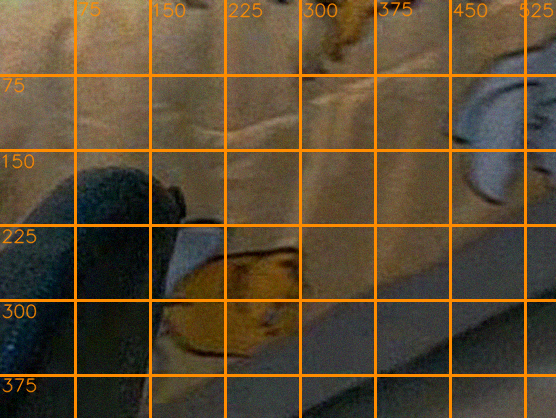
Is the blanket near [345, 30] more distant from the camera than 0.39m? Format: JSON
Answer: {"answer": true}
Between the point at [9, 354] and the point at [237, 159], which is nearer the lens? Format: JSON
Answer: {"answer": "point at [9, 354]"}
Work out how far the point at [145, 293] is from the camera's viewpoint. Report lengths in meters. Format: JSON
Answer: {"answer_m": 0.095}
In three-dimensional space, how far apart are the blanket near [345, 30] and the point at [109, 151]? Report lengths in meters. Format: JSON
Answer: {"answer_m": 0.221}
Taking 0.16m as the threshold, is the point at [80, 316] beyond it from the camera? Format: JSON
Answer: {"answer": false}
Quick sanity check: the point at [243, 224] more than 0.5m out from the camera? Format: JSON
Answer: {"answer": true}
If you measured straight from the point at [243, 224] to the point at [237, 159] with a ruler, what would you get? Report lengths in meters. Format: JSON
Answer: {"answer_m": 0.056}
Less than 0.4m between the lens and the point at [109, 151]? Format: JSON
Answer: {"answer": false}
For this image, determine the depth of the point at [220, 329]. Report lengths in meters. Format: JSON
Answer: {"answer_m": 0.769}
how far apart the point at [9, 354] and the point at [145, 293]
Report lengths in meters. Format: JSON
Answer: {"answer_m": 0.027}
